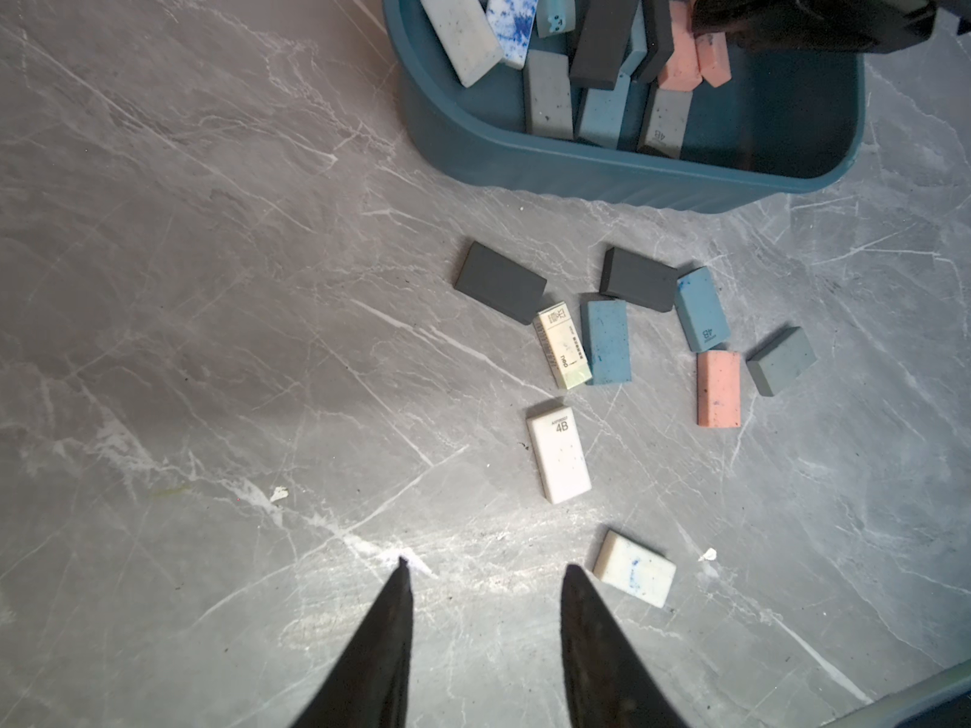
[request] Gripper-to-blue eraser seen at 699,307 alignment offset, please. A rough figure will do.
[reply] Right 0.13 m, up 0.00 m.
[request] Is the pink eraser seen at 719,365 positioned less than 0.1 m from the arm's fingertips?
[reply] No.
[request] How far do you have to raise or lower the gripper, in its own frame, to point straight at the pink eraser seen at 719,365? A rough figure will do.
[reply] Down 0.03 m.
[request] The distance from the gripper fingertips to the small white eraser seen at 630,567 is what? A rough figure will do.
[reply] 0.16 m.
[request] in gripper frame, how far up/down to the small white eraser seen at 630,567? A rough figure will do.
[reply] Down 0.11 m.
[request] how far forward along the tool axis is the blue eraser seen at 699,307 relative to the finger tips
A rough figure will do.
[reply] 0.17 m.
